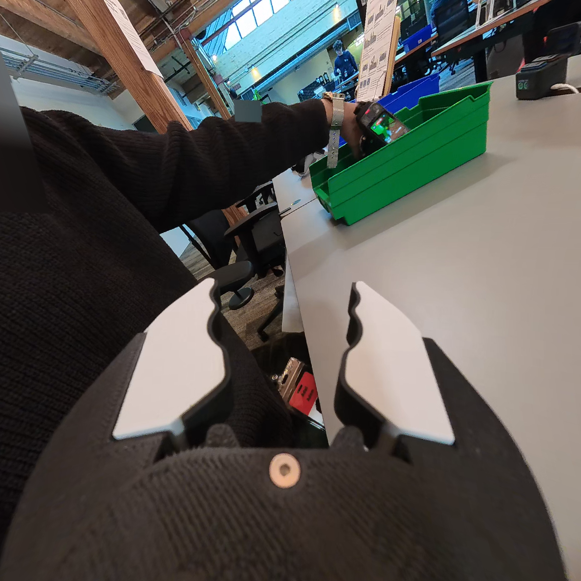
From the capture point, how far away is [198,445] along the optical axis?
0.069 meters

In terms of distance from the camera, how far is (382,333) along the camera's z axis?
0.303 feet

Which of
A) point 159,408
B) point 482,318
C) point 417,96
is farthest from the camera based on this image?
point 417,96

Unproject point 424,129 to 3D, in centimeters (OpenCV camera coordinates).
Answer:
(21.7, -25.9, 42.2)

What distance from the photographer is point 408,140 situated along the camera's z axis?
0.429 m

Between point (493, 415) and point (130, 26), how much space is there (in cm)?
231.1

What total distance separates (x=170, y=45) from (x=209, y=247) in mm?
5994

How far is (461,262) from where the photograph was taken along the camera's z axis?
29.6 centimetres

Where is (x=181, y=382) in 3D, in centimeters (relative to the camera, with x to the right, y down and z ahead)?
(-3.1, 2.7, 7.1)

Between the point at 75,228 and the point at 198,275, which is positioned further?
the point at 198,275

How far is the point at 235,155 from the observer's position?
0.462 m

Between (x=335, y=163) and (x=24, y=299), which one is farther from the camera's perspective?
(x=335, y=163)

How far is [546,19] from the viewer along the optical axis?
162.3cm

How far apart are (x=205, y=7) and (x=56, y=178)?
6654 mm

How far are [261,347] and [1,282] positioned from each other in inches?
14.25

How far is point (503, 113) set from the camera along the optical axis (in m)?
0.556

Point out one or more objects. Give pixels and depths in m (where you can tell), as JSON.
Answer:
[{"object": "black sleeve", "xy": [180, 162], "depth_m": 0.420}, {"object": "grey table", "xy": [474, 287], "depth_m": 0.262}, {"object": "blue bin", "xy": [412, 87]}]

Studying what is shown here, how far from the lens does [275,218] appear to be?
117.5 centimetres
